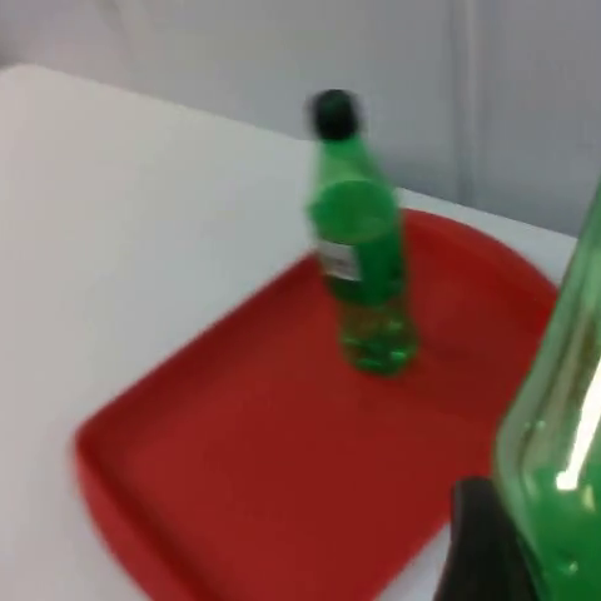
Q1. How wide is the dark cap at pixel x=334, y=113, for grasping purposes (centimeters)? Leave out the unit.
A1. 3

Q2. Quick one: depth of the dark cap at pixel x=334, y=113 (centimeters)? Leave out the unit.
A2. 44

